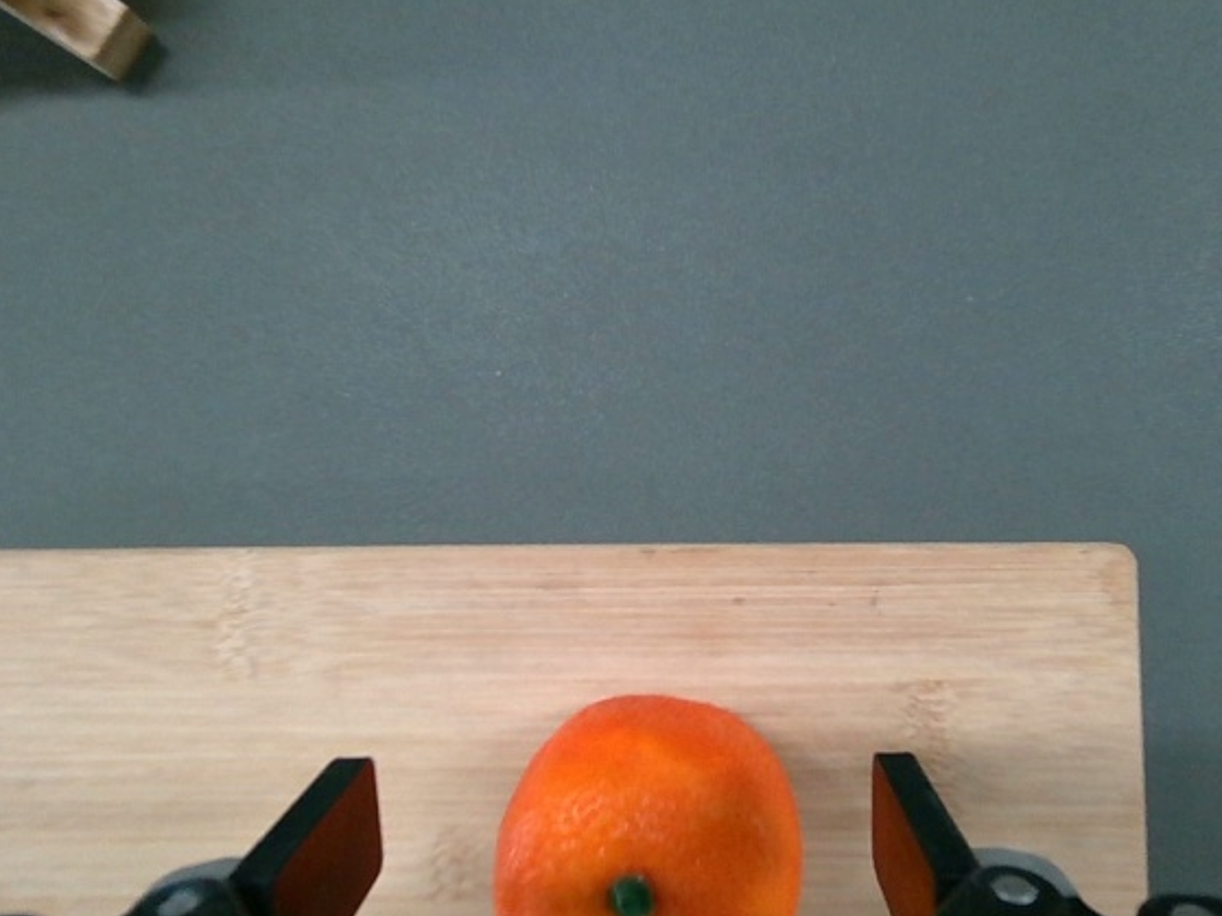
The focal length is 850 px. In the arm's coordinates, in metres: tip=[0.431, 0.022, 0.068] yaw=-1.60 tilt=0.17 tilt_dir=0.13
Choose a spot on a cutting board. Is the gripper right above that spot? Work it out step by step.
Cutting board: at (167, 689)
Spot straight below the gripper: (629, 808)
Error right in the image ≈ -0.129 m
Error up in the image ≈ 0.016 m
Image right, in the arm's axes = (cos(yaw), sin(yaw)) = (cos(-1.60), sin(-1.60)) = (-0.029, -1.000)
Image up, in the arm's axes = (-sin(yaw), cos(yaw)) = (1.000, -0.029)
Move = error right × image right + error up × image up = -0.129 × (-0.029, -1.000) + 0.016 × (1.000, -0.029) = (0.020, 0.129) m
Target = tip + move = (0.431, 0.022) + (0.020, 0.129) = (0.451, 0.151) m
Distance to move = √(0.020² + 0.129²) = 0.131 m
Lined up (within 0.02 m)? 0.131 ≥ 0.02, so no
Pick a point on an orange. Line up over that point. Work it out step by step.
Orange: at (648, 847)
Spot straight below the gripper: (629, 808)
Error right in the image ≈ 0.004 m
Error up in the image ≈ -0.007 m
Image right, in the arm's axes = (cos(yaw), sin(yaw)) = (cos(-1.60), sin(-1.60)) = (-0.029, -1.000)
Image up, in the arm's axes = (-sin(yaw), cos(yaw)) = (1.000, -0.029)
Move = error right × image right + error up × image up = 0.004 × (-0.029, -1.000) + (-0.007) × (1.000, -0.029) = (-0.007, -0.004) m
Target = tip + move = (0.431, 0.022) + (-0.007, -0.004) = (0.424, 0.018) m
Distance to move = √((-0.007)² + (-0.004)²) = 0.008 m
Lined up before moving (within 0.02 m)? 0.008 < 0.02, so yes
